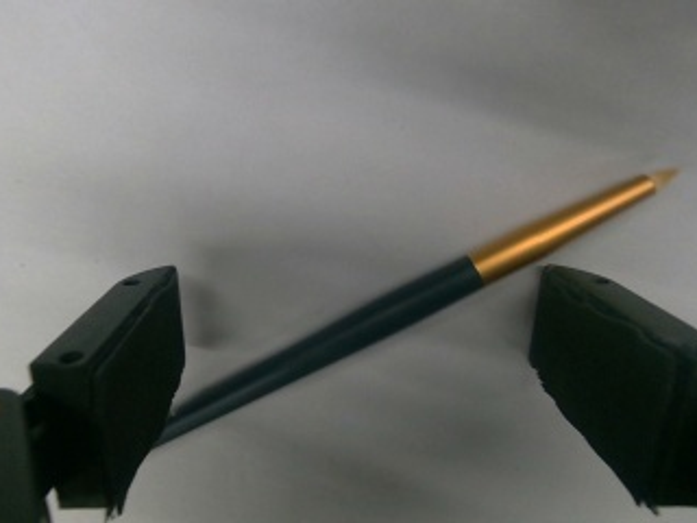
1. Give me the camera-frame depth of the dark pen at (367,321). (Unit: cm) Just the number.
10.1
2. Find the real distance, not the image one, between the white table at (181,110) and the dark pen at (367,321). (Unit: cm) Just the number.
5.8
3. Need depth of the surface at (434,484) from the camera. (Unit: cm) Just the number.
11.3
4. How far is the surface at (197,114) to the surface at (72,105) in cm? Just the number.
2.6
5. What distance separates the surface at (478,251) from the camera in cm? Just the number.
10.0
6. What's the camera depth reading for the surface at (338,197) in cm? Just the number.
9.8
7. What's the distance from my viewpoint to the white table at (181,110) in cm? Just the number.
9.4
